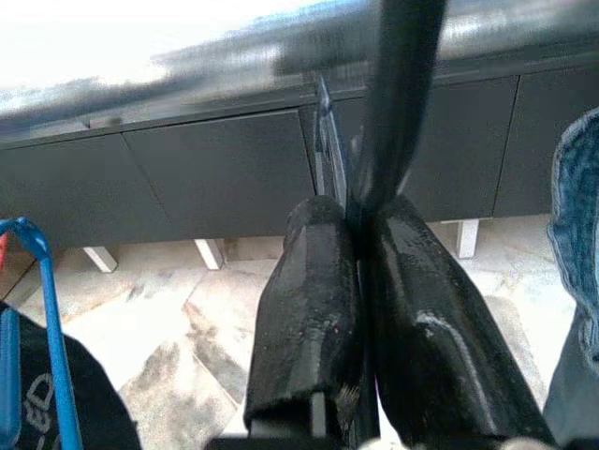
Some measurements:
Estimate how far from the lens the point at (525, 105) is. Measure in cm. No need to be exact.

The distance from the camera to the point at (525, 105) is 58 cm.

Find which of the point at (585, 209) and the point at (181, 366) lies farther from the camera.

Between the point at (585, 209) and the point at (181, 366), the more distant from the lens is the point at (181, 366).

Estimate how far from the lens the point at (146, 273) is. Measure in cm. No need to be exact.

The point at (146, 273) sits 109 cm from the camera.

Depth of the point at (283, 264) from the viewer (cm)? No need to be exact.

In camera coordinates, the point at (283, 264) has a depth of 7 cm.

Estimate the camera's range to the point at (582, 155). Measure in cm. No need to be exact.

The distance between the lens and the point at (582, 155) is 21 cm.

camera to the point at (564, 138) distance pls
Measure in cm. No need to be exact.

The camera sees the point at (564, 138) at a depth of 22 cm.

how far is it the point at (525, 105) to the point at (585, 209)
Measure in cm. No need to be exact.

The segment joining the point at (525, 105) and the point at (585, 209) has a length of 43 cm.

